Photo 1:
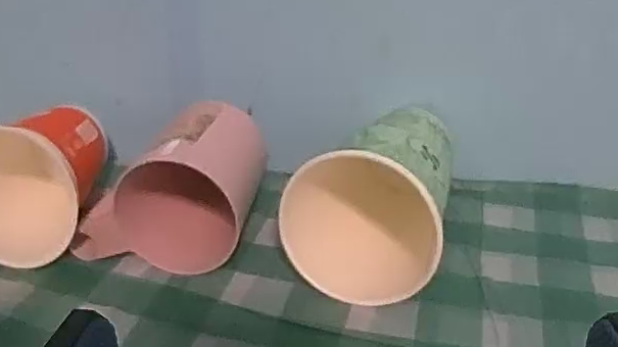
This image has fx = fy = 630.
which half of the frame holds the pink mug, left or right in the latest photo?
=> Left
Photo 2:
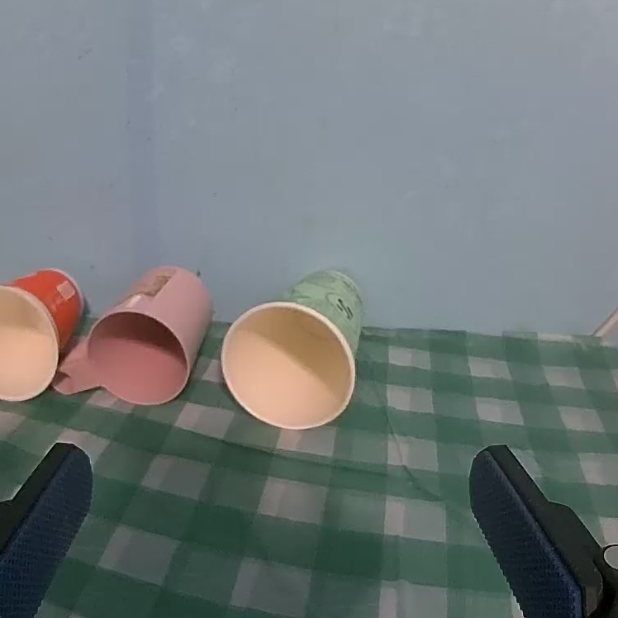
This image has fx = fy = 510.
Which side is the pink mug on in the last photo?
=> Left
